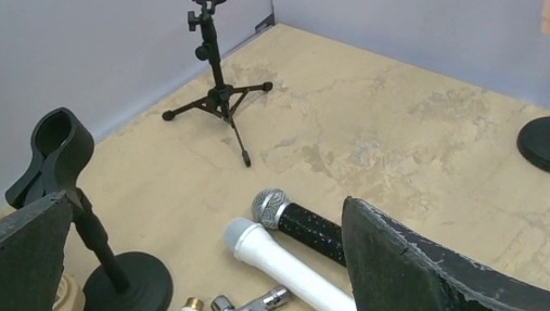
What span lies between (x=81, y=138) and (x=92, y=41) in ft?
1.196

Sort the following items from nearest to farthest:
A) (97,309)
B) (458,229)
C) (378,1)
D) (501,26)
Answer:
(97,309) < (458,229) < (501,26) < (378,1)

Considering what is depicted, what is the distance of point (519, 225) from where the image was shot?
0.584 meters

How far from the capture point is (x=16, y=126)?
0.667 meters

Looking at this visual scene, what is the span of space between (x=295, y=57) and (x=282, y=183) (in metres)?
0.324

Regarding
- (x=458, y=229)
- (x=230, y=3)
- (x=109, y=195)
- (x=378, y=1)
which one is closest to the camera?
(x=458, y=229)

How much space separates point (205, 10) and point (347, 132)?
0.282 meters

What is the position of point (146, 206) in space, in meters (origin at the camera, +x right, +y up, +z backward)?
(-0.182, -0.072, -0.652)

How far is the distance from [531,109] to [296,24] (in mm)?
486

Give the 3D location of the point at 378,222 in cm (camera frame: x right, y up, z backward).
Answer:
(2.5, -1.7, -12.1)

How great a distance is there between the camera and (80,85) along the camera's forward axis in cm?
72.5

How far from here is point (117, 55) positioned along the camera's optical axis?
2.484 feet

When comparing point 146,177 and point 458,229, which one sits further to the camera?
point 146,177

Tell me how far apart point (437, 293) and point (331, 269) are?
0.486 meters

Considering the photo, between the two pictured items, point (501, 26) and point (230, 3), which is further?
point (230, 3)

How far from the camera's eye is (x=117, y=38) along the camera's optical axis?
0.742m

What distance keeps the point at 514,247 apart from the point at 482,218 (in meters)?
0.049

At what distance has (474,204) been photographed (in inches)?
24.09

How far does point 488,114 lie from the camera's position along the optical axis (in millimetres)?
732

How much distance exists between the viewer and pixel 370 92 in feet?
2.613

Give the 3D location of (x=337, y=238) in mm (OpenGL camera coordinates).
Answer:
(70, -94, -545)

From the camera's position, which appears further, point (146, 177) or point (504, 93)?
point (504, 93)

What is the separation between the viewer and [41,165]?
0.380 meters
